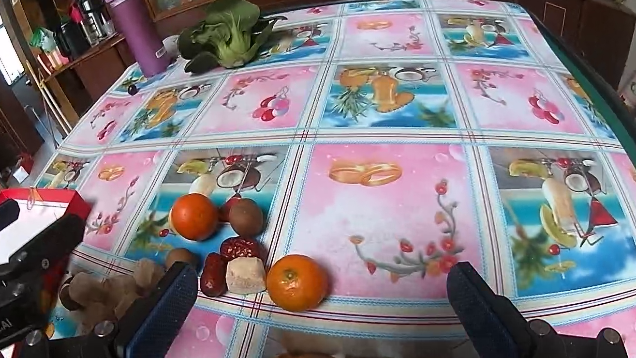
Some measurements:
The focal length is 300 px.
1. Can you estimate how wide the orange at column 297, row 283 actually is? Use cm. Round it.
3 centimetres
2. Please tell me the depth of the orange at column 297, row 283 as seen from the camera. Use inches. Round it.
6 inches
